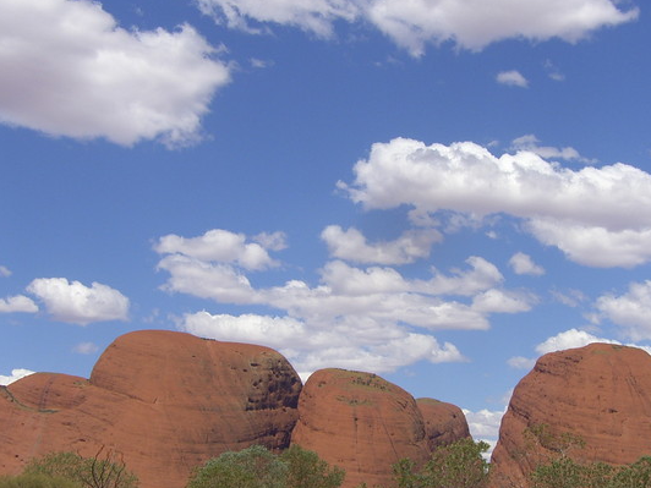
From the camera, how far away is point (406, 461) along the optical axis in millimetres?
30755

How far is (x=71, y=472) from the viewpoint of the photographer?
40178 millimetres

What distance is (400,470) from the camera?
30.5 meters

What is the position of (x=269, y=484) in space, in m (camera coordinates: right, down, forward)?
(-2.98, 13.27, 41.24)

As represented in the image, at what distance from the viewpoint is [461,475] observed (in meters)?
31.5

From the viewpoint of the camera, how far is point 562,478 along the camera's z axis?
3391cm

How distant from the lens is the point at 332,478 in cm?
3589

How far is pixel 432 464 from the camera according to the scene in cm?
3190

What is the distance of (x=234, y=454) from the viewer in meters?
75.1

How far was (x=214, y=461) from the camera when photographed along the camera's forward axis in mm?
68584
